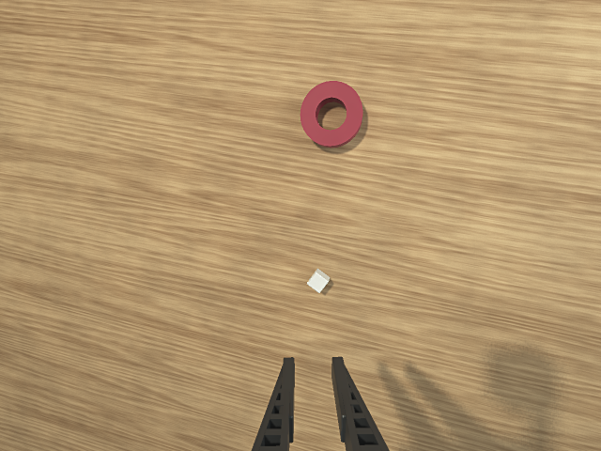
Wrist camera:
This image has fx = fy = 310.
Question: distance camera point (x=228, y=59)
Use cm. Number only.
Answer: 34.8

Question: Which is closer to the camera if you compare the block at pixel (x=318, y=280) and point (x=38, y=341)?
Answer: block at pixel (x=318, y=280)

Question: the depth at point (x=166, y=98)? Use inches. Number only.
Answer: 14.5

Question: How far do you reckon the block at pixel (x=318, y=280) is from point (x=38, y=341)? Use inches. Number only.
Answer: 17.1

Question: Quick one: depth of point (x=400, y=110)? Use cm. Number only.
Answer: 32.2

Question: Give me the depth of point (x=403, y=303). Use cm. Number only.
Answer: 35.0

